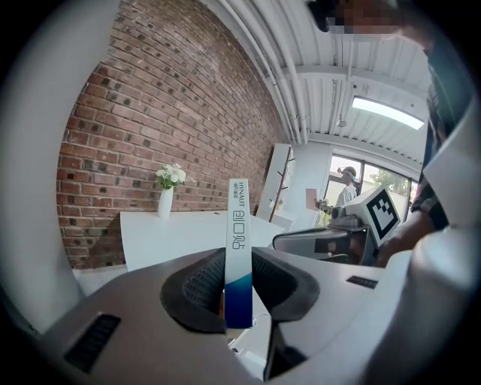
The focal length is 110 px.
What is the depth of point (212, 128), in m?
0.803
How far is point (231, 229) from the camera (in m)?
0.099
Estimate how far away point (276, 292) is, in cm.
6.2
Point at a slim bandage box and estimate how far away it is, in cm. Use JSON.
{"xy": [239, 219], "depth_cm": 10.3}
